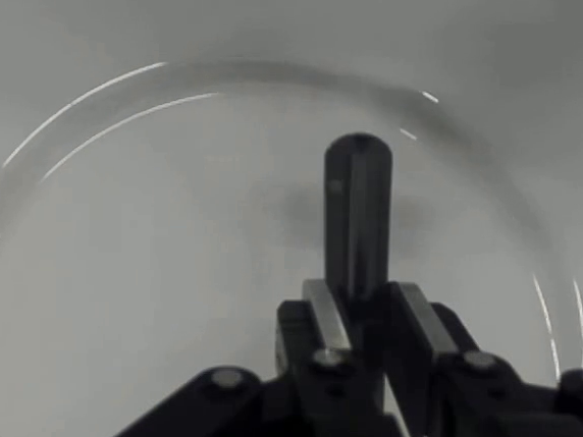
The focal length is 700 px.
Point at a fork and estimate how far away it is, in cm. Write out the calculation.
Position in the image: (359, 199)
Edge pixels: (354, 299), (359, 133)
Apparent size = √((359 - 354)² + (299 - 133)²) = 166 px
True size ≈ 3.9 cm
Distance = focal length · true size / apparent size = 700 · 3.9 / 166 = 16.4 cm
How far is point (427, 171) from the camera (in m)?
0.19
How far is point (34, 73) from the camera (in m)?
0.19
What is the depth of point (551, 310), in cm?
19.4
